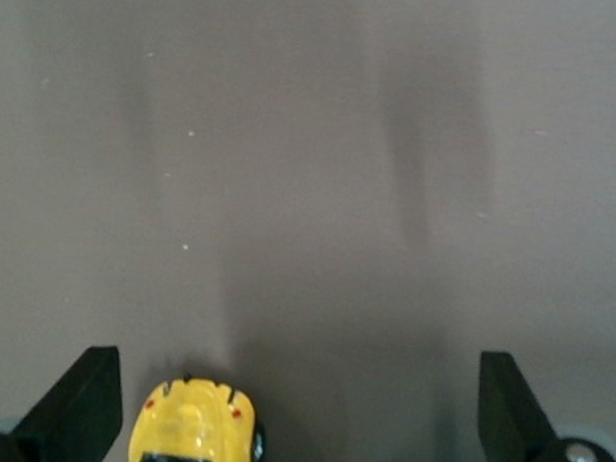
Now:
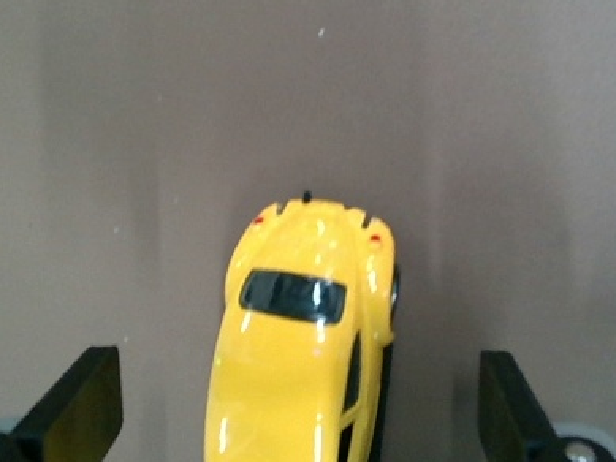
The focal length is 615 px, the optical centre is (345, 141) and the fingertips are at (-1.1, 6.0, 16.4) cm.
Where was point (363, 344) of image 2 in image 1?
out of view
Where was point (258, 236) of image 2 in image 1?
[149, 419]
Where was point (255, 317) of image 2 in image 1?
out of view
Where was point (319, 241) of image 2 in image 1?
[193, 424]
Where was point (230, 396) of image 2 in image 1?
out of view
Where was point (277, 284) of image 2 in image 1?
out of view
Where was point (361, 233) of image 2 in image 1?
[227, 410]
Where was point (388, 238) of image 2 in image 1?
[249, 409]
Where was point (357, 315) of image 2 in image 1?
out of view
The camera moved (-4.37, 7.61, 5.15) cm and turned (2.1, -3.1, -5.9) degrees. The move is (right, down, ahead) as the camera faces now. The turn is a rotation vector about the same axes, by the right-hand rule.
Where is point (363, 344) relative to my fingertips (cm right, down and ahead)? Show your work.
Match in image 1: out of view, so can't triangulate
Depth by eye ~ 15.0 cm
Right of the camera = (x - centre x) * depth / focal length = (363 - 345) * 15.0 / 615 = 0.4 cm
Down from the camera = (y - centre y) * depth / focal length = (344 - 141) * 15.0 / 615 = 5.0 cm
Offset = (right, down, depth) - fingertips = (0.4, 5.0, 15.0) - (-1.1, 6.0, 16.4) = (1.5, -1.0, -1.4) cm
Is that point where the fingertips would close? maybe
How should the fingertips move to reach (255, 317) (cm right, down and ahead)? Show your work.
Match in image 1: out of view, so can't triangulate
Depth by eye ~ 14.5 cm
Right of the camera = (x - centre x) * depth / focal length = (255 - 345) * 14.5 / 615 = -2.1 cm
Down from the camera = (y - centre y) * depth / focal length = (317 - 141) * 14.5 / 615 = 4.1 cm
Offset = (right, down, depth) - fingertips = (-2.1, 4.1, 14.5) - (-1.1, 6.0, 16.4) = (-1.0, -1.9, -1.9) cm
Is that point where the fingertips would close? no
